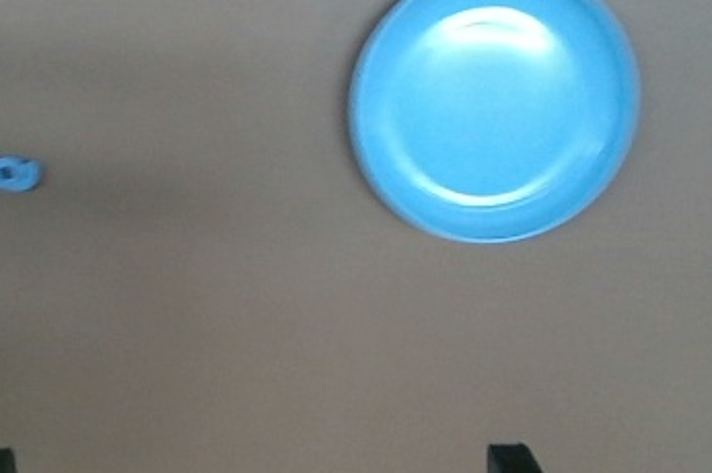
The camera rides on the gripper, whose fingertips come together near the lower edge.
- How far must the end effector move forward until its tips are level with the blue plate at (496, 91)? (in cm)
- The forward distance from the fingertips along the approach axis to the blue plate at (496, 91) is 41.4 cm.
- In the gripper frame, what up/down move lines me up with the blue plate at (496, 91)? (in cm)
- The up/down offset of the blue plate at (496, 91) from the tool axis, in the gripper's own frame, is 6.7 cm up.
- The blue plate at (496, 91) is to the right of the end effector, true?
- Yes.
